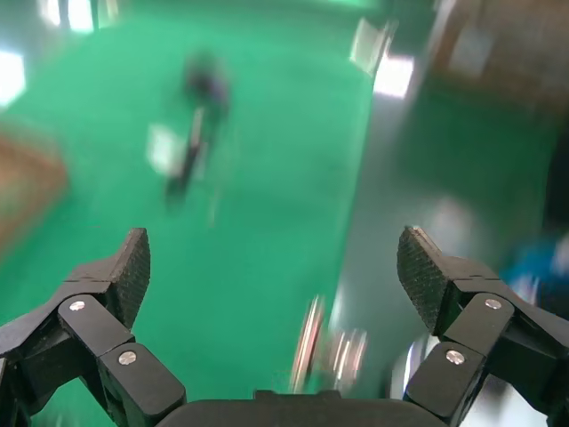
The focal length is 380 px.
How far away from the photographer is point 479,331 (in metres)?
0.098

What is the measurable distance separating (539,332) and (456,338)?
0.026 m

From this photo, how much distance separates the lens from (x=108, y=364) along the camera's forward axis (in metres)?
0.080

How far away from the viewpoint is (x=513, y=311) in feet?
0.355

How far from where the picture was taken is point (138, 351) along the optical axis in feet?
0.272

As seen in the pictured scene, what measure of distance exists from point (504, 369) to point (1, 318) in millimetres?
447

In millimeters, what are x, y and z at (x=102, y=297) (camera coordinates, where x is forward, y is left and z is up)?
(107, 53, -25)

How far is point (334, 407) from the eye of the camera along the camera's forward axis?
73 mm

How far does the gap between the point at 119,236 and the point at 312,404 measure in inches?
16.09

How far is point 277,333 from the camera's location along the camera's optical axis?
1.264ft

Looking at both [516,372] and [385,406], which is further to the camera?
[516,372]

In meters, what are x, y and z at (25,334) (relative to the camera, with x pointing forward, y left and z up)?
(0.089, 0.064, -0.030)

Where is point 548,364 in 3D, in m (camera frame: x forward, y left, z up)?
(0.102, -0.063, -0.036)

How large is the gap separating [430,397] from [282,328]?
32.2cm

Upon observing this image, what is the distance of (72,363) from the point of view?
0.097 metres

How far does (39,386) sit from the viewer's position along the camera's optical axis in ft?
0.305

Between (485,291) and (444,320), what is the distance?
0.017m

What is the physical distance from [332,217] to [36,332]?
1.240 feet

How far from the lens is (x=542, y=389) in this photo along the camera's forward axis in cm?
10.5
